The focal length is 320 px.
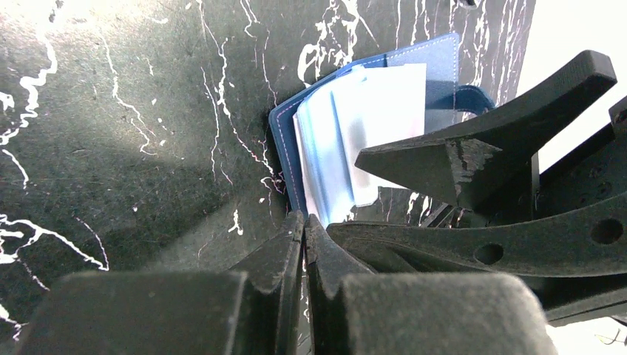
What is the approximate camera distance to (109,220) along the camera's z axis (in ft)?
0.41

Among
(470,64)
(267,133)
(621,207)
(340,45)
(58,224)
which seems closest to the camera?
(621,207)

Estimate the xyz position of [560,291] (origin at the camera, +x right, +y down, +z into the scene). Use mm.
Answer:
(82, 36, 102)

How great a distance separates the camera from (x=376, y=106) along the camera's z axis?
0.21 metres

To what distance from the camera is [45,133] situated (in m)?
0.10

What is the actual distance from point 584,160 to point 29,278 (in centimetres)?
21.5

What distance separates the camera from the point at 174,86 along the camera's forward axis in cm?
12.9

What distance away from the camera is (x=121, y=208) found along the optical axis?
12.7cm

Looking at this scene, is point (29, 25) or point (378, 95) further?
point (378, 95)

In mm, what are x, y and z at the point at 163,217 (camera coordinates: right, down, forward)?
(-64, 16, 141)

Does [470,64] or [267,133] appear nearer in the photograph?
[267,133]

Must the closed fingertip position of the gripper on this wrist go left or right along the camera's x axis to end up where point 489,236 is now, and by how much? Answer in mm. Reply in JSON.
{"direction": "right", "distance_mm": 68}

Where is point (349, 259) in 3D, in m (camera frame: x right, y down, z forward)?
(0.012, 0.022, 0.089)

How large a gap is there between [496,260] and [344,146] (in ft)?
0.38

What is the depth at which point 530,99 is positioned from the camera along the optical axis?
0.14 metres

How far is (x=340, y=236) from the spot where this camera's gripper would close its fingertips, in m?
0.02

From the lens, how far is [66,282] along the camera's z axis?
33 millimetres

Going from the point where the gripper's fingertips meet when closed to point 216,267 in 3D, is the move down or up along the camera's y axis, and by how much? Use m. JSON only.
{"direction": "down", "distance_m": 0.028}

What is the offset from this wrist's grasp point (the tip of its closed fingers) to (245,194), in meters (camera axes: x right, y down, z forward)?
(-0.031, -0.010, 0.022)

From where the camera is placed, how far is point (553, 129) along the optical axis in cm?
13.9

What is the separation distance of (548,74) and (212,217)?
63.7 centimetres

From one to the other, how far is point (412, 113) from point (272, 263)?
0.594 feet

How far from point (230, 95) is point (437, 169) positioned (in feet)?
0.39

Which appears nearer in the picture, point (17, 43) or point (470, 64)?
point (17, 43)

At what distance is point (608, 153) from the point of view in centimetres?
11.8

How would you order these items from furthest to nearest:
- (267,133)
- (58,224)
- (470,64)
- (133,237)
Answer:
(470,64) → (267,133) → (133,237) → (58,224)

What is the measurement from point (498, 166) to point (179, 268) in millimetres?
168
